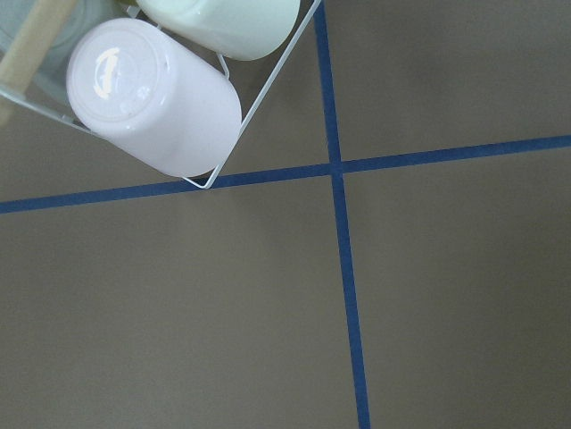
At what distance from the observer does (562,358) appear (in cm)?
33.9

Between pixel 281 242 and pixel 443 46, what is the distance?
21.1cm

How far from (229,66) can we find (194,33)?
0.419 ft

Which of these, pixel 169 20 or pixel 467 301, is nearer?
pixel 169 20

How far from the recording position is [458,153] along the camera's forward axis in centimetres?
34.3

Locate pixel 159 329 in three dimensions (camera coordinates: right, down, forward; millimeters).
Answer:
(-108, 96, 355)

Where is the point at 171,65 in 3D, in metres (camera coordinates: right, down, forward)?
(-0.055, -0.073, 0.201)

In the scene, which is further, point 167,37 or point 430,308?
point 430,308

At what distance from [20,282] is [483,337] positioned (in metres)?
0.397

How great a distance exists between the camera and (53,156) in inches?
14.13

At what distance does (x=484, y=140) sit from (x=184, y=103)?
25.1 centimetres

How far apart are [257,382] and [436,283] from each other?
171 mm

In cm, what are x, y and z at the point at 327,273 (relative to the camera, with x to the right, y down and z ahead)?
(3.5, 4.8, 34.8)

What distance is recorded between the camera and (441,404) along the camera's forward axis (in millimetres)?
344

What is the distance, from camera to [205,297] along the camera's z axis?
0.353m

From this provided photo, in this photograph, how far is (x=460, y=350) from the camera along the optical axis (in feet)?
1.126

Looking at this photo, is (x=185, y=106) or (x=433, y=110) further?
(x=433, y=110)

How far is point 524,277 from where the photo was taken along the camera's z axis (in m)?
0.340

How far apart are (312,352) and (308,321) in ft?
0.087

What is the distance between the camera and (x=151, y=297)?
35.5cm

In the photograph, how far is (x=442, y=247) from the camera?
1.127 ft
